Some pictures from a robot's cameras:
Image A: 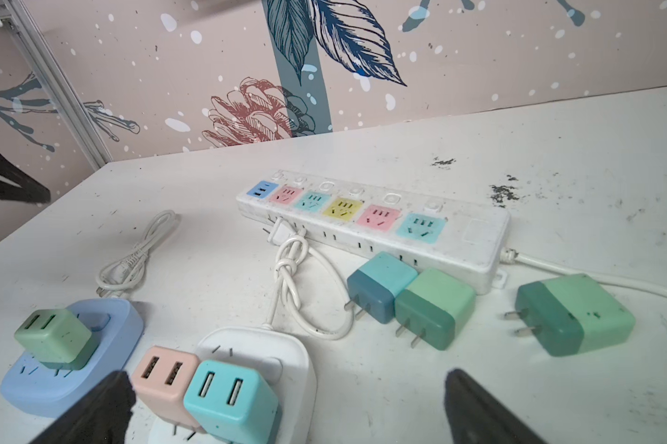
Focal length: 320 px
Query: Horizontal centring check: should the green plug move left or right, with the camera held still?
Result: right
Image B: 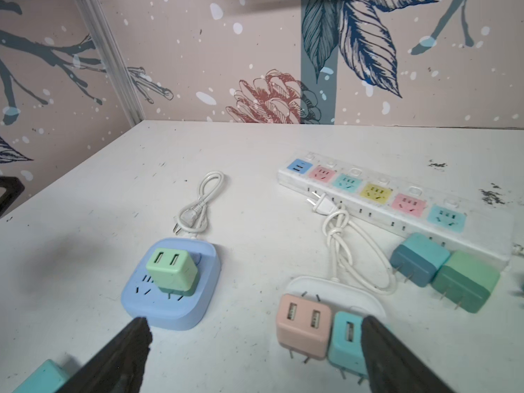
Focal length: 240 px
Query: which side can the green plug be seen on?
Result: left
